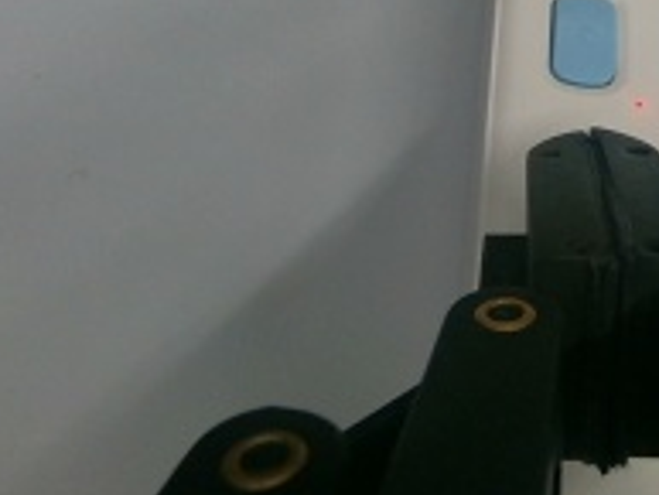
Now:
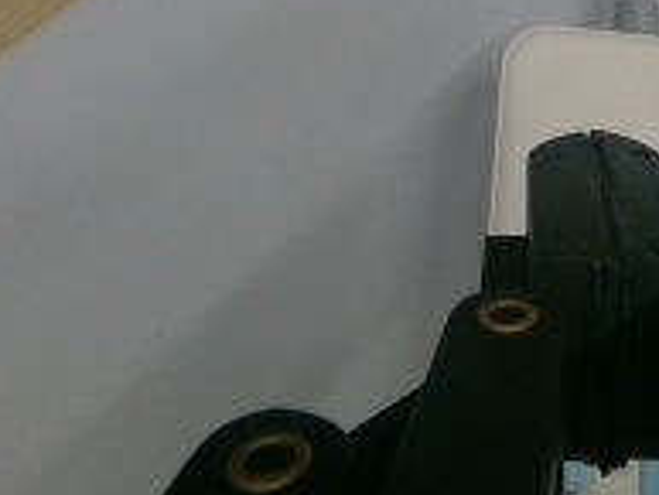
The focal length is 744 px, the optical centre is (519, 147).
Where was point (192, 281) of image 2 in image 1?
[127, 118]
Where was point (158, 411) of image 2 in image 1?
[82, 267]
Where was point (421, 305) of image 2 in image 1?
[406, 152]
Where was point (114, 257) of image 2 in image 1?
[28, 89]
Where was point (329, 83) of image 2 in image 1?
out of view
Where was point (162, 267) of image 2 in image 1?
[88, 102]
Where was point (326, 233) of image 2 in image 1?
[291, 69]
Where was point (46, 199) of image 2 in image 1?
out of view
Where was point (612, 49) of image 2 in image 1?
out of view
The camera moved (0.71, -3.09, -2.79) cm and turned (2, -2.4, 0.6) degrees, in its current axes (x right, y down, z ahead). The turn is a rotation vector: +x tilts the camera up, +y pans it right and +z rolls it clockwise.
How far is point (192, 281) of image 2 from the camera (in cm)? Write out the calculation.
Same point in image 1: (127, 118)
Lens distortion: small
Corrected for the turn = (127, 118) rotated by (-2, 2.4, -0.6) degrees = (166, 148)
Shift in y = 148 - 281 = -133 px
Pixels from centre = 148 - 147 = 1 px
Depth = (focal length × move down - pixels from centre × move ahead) / shift = (744 × (-3.09) - 1 × (-2.79)) / (-133) = (-2298.96 - (-2.79)) / (-133) = -2296.17 / (-133) = 17.3 cm
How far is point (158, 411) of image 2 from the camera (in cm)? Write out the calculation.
Same point in image 1: (82, 267)
Lens distortion: small
Corrected for the turn = (82, 267) rotated by (-2, 2.4, -0.6) degrees = (122, 295)
Shift in y = 295 - 411 = -116 px
Pixels from centre = 295 - 147 = 148 px
Depth = (focal length × move down - pixels from centre × move ahead) / shift = (744 × (-3.09) - 148 × (-2.79)) / (-116) = (-2298.96 - (-412.92)) / (-116) = -1886.04 / (-116) = 16.3 cm
